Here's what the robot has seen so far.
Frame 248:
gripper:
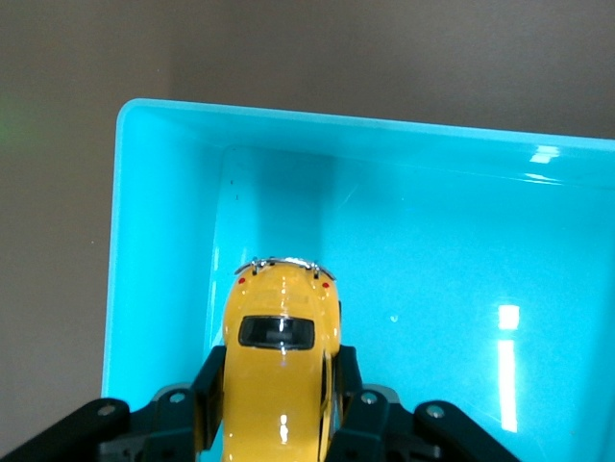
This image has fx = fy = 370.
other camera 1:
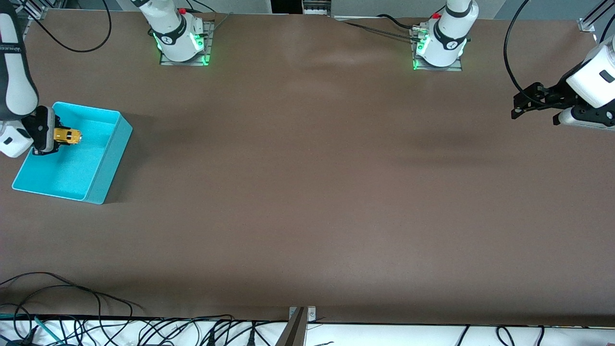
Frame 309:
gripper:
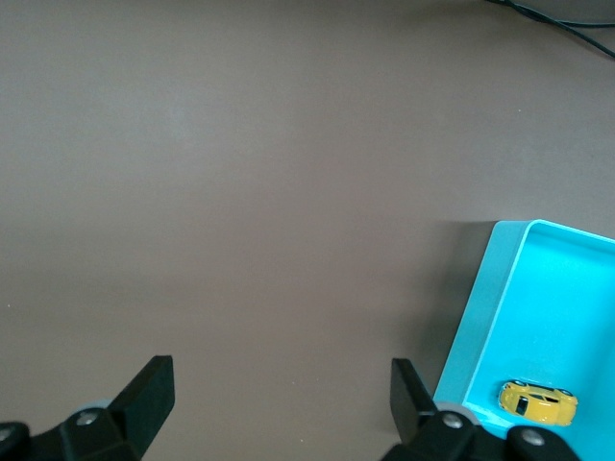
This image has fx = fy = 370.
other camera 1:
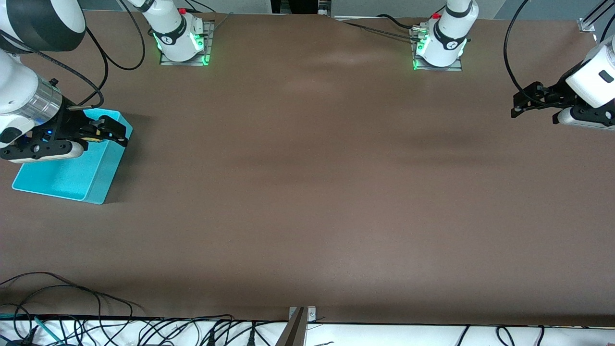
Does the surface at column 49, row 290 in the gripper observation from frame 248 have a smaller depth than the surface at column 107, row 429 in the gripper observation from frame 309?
No
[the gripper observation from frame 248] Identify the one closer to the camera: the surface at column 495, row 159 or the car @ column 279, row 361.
car @ column 279, row 361
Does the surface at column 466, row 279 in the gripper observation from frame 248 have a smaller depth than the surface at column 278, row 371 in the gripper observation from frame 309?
Yes
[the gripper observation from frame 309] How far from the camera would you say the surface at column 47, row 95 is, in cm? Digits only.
52.5
